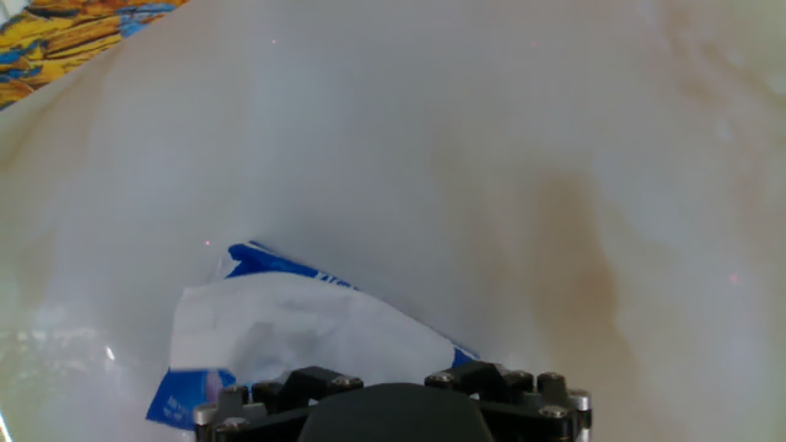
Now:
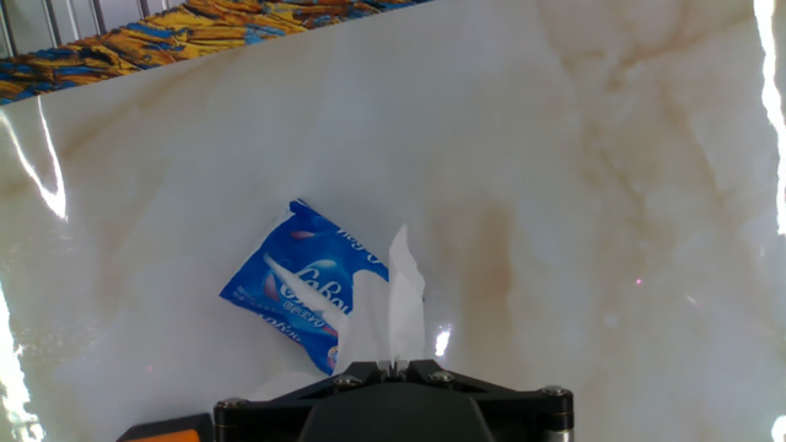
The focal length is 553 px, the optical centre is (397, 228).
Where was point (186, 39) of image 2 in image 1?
[41, 56]
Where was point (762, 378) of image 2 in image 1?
out of view
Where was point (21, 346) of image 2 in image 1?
out of view
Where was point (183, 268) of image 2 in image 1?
[106, 390]
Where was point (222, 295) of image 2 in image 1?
[151, 417]
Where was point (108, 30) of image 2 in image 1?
out of view
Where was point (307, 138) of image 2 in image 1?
[240, 147]
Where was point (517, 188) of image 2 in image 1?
[578, 137]
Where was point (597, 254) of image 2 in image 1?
[738, 208]
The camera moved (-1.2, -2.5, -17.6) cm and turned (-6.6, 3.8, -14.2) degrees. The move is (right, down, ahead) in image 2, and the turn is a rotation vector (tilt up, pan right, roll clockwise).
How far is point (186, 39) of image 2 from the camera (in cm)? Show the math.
In image 1: (41, 56)
Lens distortion: small
With the camera's turn undone = (41, 56) rotated by (6.6, -3.8, 14.2) degrees = (33, -123)
Shift in y = -123 - 39 = -162 px
Pixels from centre = -123 - 228 = -351 px
Depth = (focal length * move down - pixels from centre * move ahead) / shift = (553 * (-2.5) - (-351) * (-17.6)) / (-162) = (-1382.5 - 6177.6) / (-162) = -7560.1 / (-162) = 46.7 cm
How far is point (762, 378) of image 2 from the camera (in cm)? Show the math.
In image 1: out of view, so can't triangulate
Depth: about 48.2 cm
